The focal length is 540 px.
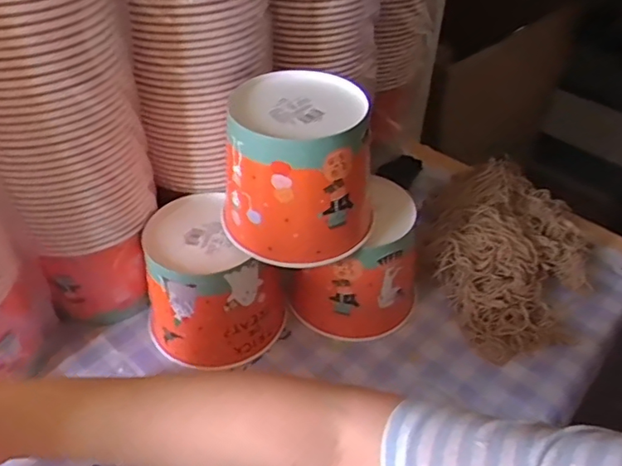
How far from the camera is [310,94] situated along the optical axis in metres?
0.530

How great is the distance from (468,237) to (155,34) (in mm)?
439

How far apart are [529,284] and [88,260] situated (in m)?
0.518

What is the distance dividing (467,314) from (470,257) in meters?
0.071

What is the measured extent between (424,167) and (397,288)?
1.243 feet

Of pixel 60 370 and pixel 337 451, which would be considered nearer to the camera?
pixel 337 451

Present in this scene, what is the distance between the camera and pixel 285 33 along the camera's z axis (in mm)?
624

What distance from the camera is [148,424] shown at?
33.6cm

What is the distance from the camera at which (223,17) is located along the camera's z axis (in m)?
0.497

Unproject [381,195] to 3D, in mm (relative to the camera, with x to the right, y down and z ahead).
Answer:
(82, -44, 627)

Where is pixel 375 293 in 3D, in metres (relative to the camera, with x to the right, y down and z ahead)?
(0.071, 0.066, 0.599)

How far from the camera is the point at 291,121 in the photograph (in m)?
0.496

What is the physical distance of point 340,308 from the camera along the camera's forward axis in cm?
61.5

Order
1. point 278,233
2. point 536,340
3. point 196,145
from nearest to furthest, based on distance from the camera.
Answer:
point 278,233
point 196,145
point 536,340

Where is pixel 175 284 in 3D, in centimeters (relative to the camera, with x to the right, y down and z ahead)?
(-13.6, 5.2, 54.4)

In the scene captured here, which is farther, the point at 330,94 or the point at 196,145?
the point at 196,145

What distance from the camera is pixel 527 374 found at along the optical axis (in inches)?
24.24

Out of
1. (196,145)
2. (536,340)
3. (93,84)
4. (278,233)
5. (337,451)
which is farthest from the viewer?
(536,340)

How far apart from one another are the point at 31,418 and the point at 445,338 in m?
0.464

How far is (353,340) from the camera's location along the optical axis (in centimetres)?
63.2

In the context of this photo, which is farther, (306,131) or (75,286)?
(75,286)

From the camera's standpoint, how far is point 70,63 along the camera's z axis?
1.411ft

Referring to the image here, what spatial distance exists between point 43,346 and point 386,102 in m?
0.567
